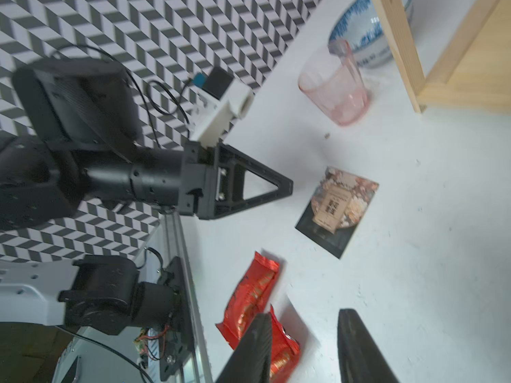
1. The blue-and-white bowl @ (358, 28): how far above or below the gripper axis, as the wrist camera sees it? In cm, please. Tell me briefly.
13.5 cm up in the wrist view.
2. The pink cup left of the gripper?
No
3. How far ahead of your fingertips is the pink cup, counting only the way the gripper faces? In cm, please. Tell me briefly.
About 21.9 cm along the axis.
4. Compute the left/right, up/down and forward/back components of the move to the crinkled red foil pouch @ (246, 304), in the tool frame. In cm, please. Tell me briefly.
Go 4.7 cm left, 14.0 cm down and 11.4 cm forward.
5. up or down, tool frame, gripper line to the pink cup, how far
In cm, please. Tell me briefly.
Should be 6.9 cm up.
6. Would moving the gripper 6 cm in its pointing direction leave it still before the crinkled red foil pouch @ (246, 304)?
Yes
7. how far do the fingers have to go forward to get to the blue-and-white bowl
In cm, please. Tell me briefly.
35.9 cm or so.
